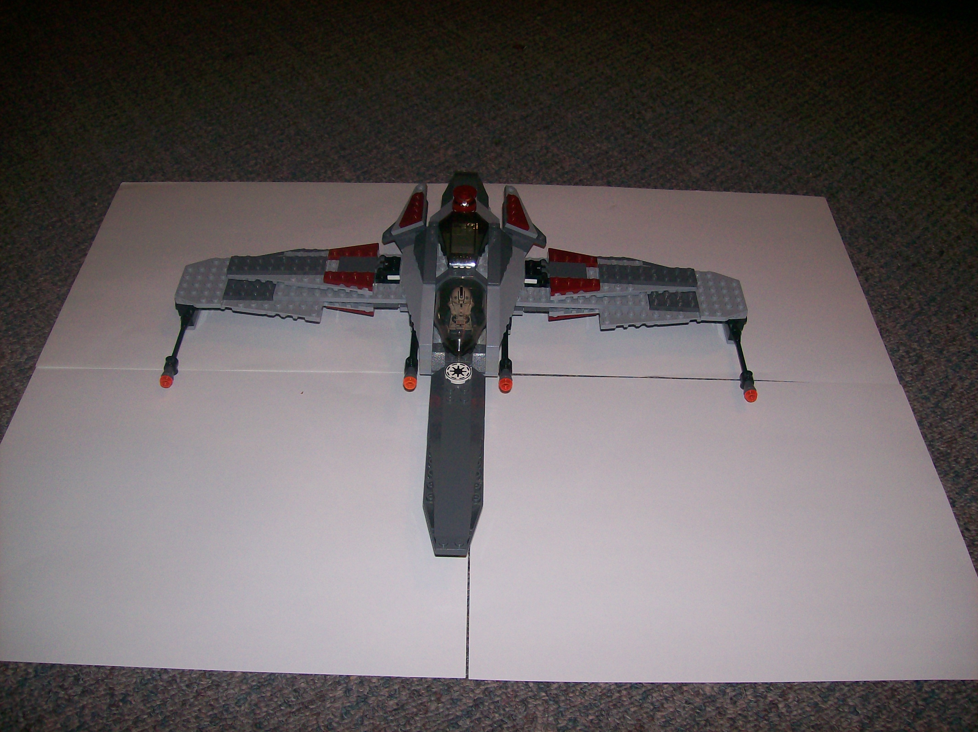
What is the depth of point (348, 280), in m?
0.648
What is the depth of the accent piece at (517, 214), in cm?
69.5
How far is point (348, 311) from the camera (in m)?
0.657
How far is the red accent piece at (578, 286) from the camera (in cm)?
65.1
